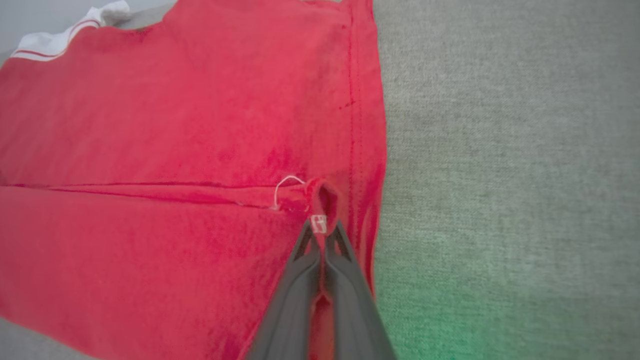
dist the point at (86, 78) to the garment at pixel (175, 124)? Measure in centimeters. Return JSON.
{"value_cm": 11.8}
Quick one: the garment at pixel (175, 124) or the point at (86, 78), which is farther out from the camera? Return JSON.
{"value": "point at (86, 78)"}
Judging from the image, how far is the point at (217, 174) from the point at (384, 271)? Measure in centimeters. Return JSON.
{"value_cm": 9.7}
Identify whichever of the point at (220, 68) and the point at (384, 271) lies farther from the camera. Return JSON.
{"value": "point at (220, 68)"}
